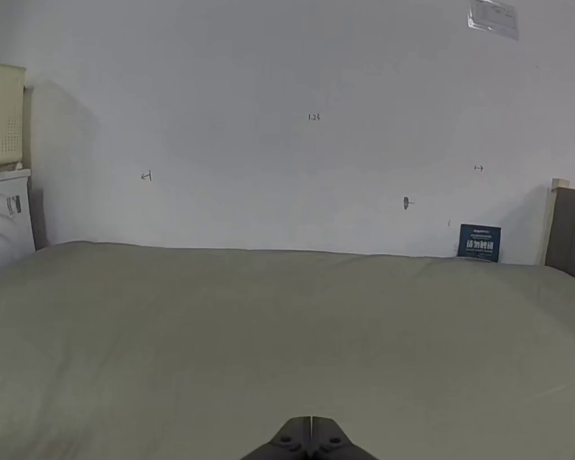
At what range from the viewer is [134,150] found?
3.876ft

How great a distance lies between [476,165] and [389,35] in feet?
1.857

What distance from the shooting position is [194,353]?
0.444m

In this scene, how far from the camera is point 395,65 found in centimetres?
101.6

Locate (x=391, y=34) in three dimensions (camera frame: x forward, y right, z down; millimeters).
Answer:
(996, 352, -716)

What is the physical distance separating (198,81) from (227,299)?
858 mm

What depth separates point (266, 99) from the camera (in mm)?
1093

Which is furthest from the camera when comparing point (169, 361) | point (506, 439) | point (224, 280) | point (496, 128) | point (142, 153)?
point (142, 153)

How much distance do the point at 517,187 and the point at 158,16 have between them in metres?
1.555

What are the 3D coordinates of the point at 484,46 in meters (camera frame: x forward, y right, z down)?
(0.949, 0.711, -0.726)

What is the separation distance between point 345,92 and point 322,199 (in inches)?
15.30

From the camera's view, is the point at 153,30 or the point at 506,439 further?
the point at 153,30

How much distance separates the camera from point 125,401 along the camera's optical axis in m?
0.327

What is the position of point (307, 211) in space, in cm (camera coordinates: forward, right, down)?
(113.8, 7.0, -6.8)

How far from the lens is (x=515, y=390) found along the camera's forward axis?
32.8cm

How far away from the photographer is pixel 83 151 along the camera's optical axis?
121.1 centimetres

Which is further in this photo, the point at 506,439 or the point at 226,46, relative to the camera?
the point at 226,46

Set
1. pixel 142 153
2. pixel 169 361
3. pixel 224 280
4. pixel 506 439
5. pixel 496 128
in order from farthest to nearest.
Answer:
1. pixel 142 153
2. pixel 496 128
3. pixel 224 280
4. pixel 169 361
5. pixel 506 439

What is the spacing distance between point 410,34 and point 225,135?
0.759 meters

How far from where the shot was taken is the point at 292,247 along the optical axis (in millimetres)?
1166

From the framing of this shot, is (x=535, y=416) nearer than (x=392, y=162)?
Yes

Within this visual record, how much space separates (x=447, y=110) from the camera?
1.017 m

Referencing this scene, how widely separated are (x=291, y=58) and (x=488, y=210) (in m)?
0.902
